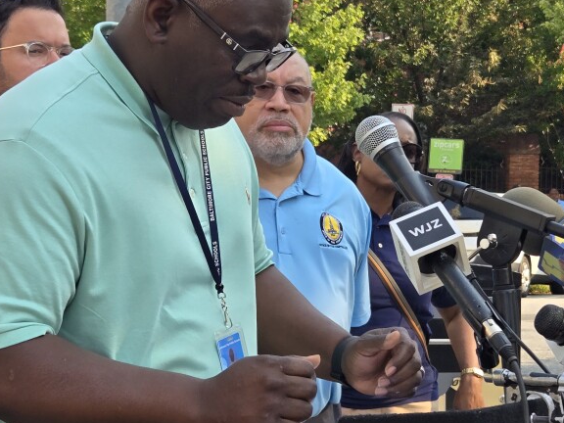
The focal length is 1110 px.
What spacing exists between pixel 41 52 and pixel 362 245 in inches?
56.8

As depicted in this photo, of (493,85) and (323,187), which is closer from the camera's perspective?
(323,187)

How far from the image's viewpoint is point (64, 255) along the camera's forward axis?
191cm

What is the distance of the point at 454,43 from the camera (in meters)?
32.2

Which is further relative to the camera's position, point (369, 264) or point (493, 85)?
point (493, 85)

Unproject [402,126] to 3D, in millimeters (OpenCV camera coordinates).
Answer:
(610, -427, 5581)

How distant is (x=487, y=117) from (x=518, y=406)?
30.8 meters

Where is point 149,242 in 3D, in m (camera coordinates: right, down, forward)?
(-0.24, 0.06, 2.02)

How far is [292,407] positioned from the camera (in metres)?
1.82

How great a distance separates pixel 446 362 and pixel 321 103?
2067 centimetres

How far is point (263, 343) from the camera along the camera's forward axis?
2586 millimetres

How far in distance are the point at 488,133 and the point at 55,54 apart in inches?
1152

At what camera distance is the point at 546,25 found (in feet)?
92.9

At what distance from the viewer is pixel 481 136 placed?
107 feet

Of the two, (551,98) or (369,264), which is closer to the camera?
(369,264)

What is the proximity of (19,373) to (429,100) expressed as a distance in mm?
31242

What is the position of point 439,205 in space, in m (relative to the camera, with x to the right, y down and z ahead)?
(0.36, -0.01, 2.54)

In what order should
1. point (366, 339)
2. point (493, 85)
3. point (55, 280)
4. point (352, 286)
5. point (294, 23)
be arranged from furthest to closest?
point (493, 85) → point (294, 23) → point (352, 286) → point (366, 339) → point (55, 280)

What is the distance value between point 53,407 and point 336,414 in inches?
97.3

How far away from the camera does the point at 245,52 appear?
2151 millimetres

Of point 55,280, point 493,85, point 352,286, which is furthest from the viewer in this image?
point 493,85

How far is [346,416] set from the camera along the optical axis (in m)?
2.00

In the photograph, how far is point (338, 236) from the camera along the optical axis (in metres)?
4.23
